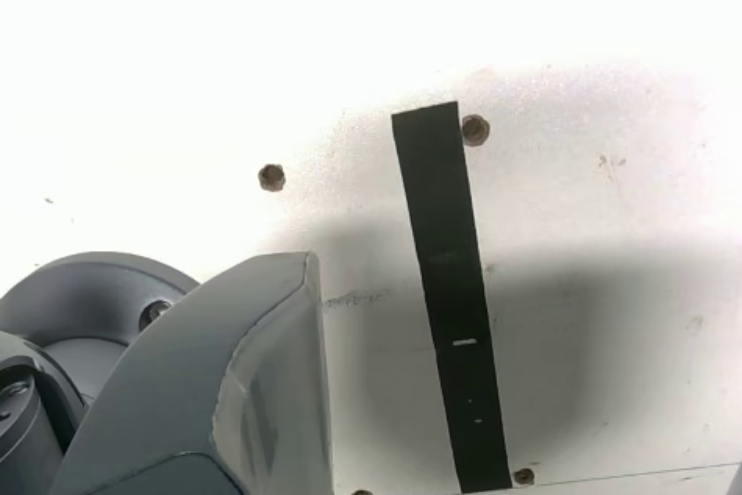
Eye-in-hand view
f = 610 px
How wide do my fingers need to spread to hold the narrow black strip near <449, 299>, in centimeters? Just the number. 2.0
